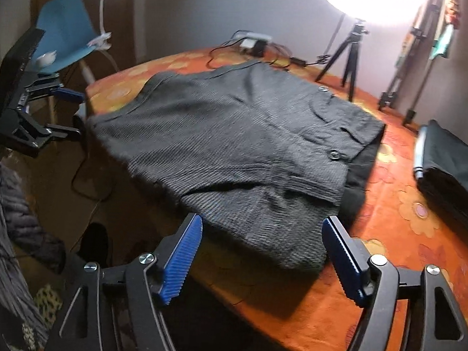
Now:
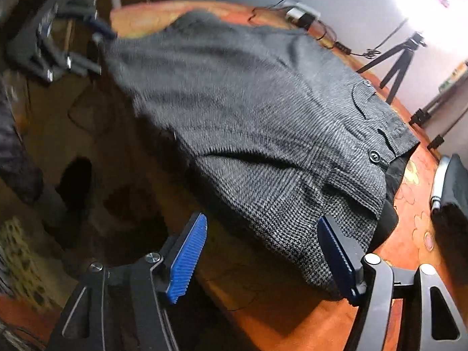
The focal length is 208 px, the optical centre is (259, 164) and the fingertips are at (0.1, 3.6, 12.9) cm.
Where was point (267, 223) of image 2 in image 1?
[240, 230]
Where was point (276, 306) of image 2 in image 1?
[270, 295]
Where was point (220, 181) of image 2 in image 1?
[201, 208]
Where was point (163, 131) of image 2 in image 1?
[154, 185]
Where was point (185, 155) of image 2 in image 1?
[173, 198]
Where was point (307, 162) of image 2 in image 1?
[268, 178]
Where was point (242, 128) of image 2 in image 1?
[213, 166]
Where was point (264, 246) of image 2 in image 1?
[241, 246]
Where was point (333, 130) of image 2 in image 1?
[288, 144]
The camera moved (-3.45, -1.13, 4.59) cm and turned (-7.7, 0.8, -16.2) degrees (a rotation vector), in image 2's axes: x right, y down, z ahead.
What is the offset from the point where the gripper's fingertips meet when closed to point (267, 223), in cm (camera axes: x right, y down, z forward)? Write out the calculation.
In image 1: (240, 230)
Lens distortion: small
With the camera's turn undone = (240, 230) rotated by (7.7, -0.8, 16.2) degrees = (224, 193)
Disparity in x = 224 - 267 = -43 px
Pixels from centre = 224 - 259 = -35 px
Depth = (focal length · move right - pixels from centre · move ahead) / disparity = (208 · (-3.45) - (-35) · 4.59) / (-43) = (-717.6 - (-160.65)) / (-43) = -556.95 / (-43) = 13.0 cm
Right of the camera = (x - centre x) · depth / focal length = (267 - 259) · 13.0 / 208 = 0.5 cm
Down from the camera = (y - centre y) · depth / focal length = (223 - 164) · 13.0 / 208 = 3.7 cm
From the fingertips = (right, down, depth) - fingertips = (0.5, 3.7, 13.0) - (0.1, 3.6, 12.9) = (0.4, 0.1, 0.1) cm
Between the fingers? yes
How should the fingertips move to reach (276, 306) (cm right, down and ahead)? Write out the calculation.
In image 1: (270, 295)
Lens distortion: noticeable, but triangulation still works here
With the camera's turn undone = (270, 295) rotated by (7.7, -0.8, 16.2) degrees = (236, 257)
Disparity in y = 257 - 306 = -49 px
Pixels from centre = 257 - 164 = 93 px
Depth = (focal length · move down - pixels from centre · move ahead) / disparity = (208 · (-1.13) - 93 · 4.59) / (-49) = (-235.04 - 426.87) / (-49) = -661.91 / (-49) = 13.5 cm
Right of the camera ≈ 1.3 cm
Down from the camera ≈ 11.2 cm
From the fingertips = (right, down, depth) - fingertips = (1.3, 11.2, 13.5) - (0.1, 3.6, 12.9) = (1.2, 7.6, 0.6) cm
Between the fingers? no
